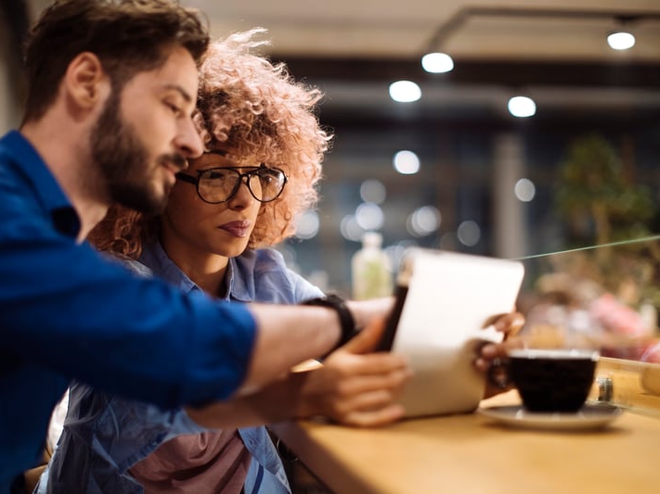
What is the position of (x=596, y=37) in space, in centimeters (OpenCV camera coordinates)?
(239, -188, 651)

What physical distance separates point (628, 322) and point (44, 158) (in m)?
2.75

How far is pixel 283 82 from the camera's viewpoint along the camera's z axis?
188cm

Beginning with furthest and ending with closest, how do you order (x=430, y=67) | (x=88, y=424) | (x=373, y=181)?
1. (x=373, y=181)
2. (x=430, y=67)
3. (x=88, y=424)

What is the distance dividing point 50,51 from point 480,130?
27.4 ft

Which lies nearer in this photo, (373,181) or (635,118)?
(635,118)

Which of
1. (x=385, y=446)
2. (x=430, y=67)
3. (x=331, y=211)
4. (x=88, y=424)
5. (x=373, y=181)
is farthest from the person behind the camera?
(x=373, y=181)

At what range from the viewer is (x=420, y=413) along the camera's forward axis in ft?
3.66

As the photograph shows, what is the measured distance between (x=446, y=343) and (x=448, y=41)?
19.3 ft

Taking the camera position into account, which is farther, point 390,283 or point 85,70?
point 390,283

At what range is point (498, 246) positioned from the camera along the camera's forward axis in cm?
1113

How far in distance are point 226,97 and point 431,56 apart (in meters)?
2.35

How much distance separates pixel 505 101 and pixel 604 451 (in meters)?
8.53

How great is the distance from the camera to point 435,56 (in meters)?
3.77

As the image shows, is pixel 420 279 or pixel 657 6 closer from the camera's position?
pixel 420 279

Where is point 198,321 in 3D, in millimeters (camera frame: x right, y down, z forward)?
(-152, 86, 828)

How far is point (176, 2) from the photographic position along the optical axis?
1231 mm

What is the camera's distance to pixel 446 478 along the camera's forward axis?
0.77 meters

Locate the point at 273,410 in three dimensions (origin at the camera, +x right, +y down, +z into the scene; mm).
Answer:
(-89, 256, 1125)

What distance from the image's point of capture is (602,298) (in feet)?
11.6

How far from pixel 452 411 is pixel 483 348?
0.12 metres

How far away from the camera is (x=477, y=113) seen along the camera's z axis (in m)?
9.46

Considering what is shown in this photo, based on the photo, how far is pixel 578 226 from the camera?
19.0ft
